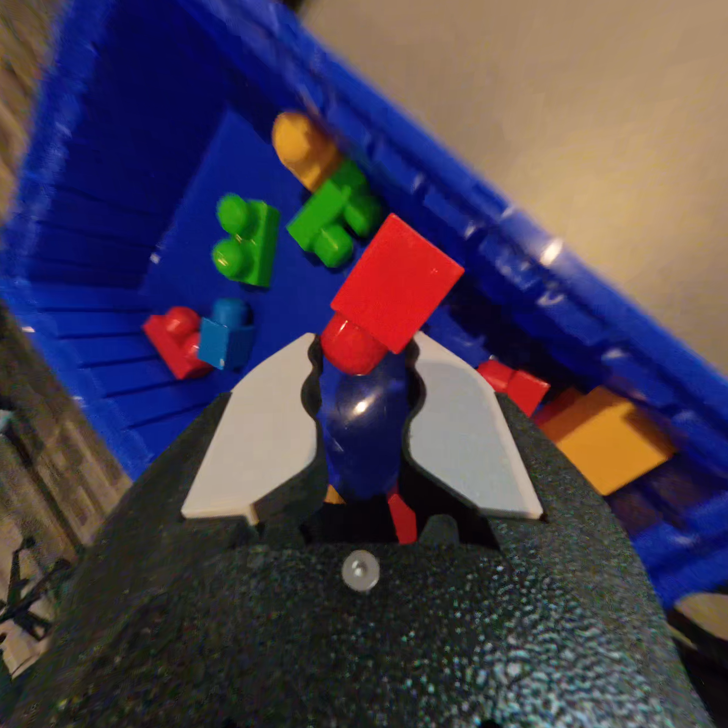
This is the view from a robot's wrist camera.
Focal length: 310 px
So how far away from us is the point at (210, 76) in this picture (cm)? 23.9
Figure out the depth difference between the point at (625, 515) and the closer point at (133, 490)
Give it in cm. 6.9
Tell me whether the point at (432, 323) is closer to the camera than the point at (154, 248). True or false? true
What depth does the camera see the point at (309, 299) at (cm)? 25.8
